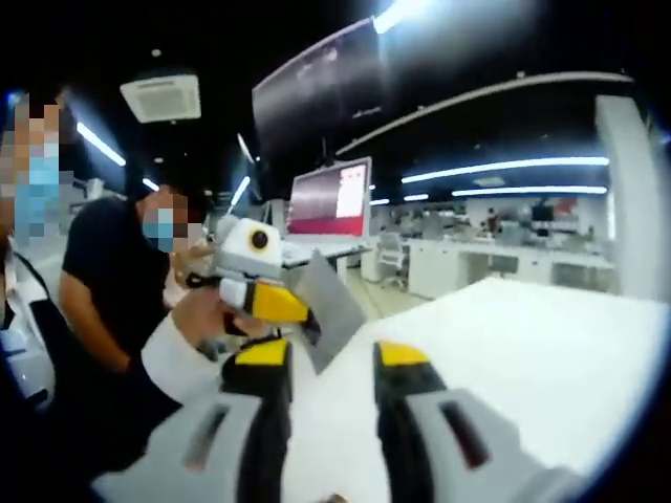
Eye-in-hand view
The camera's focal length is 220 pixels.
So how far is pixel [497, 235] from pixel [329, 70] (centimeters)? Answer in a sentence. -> The distance of pixel [497, 235] from pixel [329, 70] is about 467.0 cm.
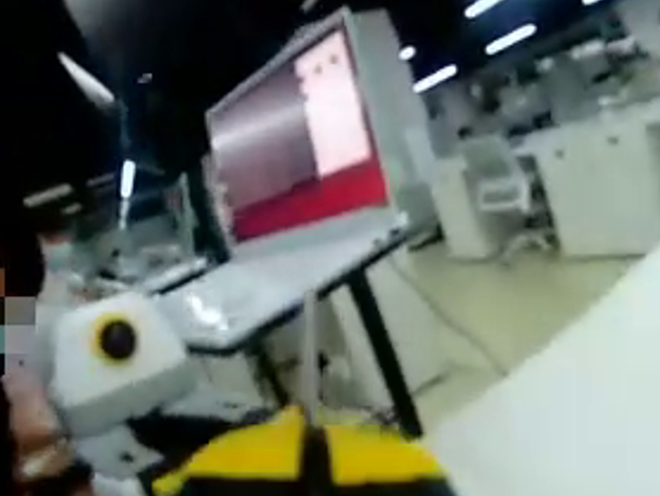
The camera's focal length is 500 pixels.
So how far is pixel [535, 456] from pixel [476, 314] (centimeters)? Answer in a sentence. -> The distance of pixel [535, 456] from pixel [476, 314] is about 253.6 cm.
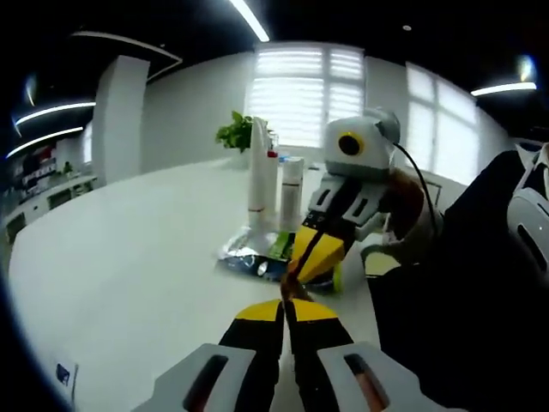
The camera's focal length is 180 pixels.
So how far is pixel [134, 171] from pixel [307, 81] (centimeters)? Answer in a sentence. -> The distance of pixel [134, 171] from pixel [307, 81] is about 287.8 cm.
